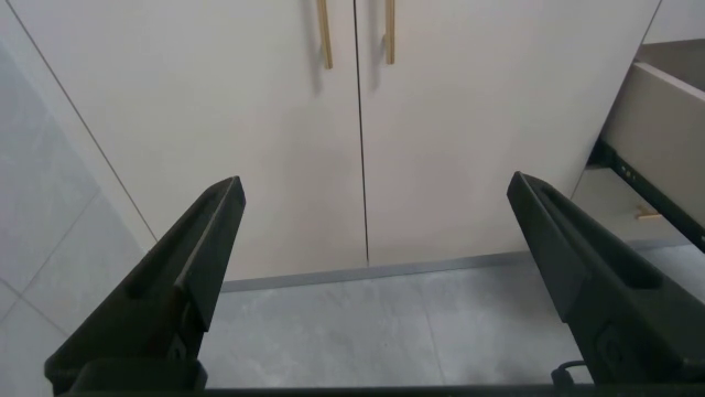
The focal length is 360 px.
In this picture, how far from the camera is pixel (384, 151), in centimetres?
approximately 59.3 cm

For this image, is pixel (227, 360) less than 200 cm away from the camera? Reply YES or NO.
YES

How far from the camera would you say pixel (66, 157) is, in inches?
approximately 20.8 in

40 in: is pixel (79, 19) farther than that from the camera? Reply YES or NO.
NO

